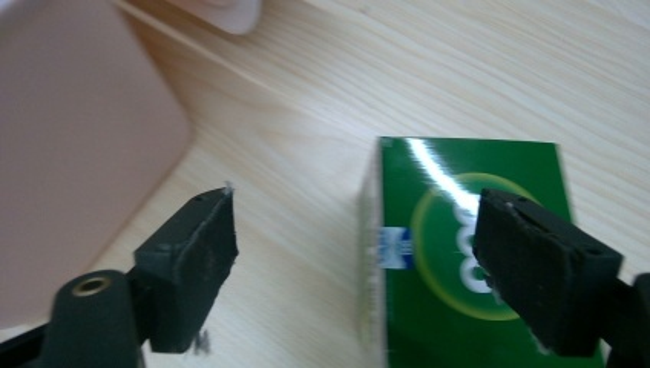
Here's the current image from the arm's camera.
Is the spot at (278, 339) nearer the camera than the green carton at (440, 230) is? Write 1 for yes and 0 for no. 0
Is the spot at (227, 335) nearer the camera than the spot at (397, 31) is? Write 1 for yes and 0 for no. 1
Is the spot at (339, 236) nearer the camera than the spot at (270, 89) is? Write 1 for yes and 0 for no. 1
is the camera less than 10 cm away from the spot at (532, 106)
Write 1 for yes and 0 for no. 0
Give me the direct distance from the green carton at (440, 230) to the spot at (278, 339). 11.1 cm.
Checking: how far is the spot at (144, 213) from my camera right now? 20.0 cm.
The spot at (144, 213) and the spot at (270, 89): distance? 11.3 cm.
